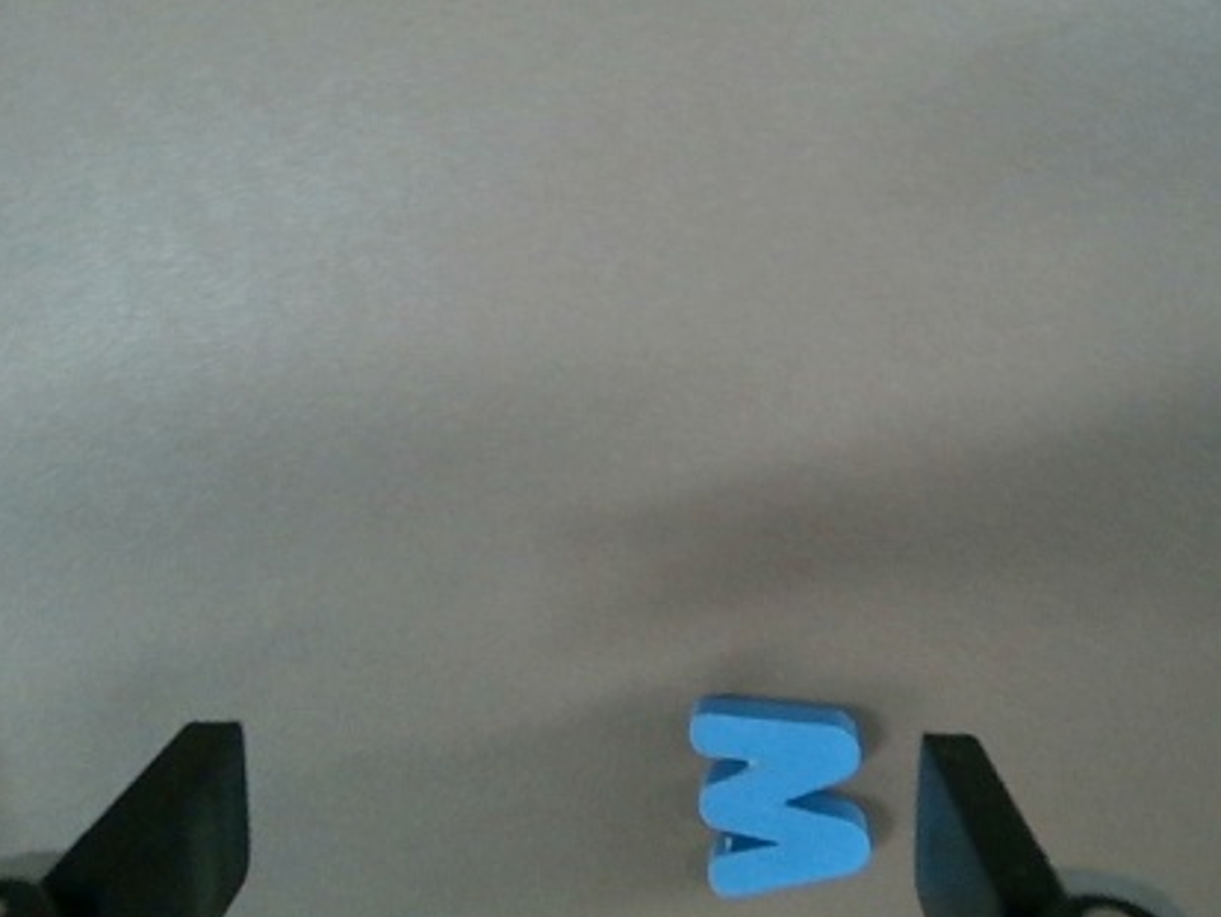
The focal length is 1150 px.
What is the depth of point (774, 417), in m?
0.21
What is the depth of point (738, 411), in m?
0.21
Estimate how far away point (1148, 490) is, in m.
0.20
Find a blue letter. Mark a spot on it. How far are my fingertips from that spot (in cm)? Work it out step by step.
Where the fingertips would meet: pixel (583, 789), depth ~ 16.4 cm
Blue letter: pixel (777, 797), depth ~ 21.6 cm
Ahead = object depth - fingertip depth = 21.6 - 16.4 = 5.2 cm
Right of the fingertips ~ 3.3 cm
Down from the fingertips ~ 2.1 cm
Straight-line distance = sqrt(ahead**2 + right**2 + down**2) = sqrt(5.2**2 + 3.3**2 + 2.1**2) = 6.5 cm
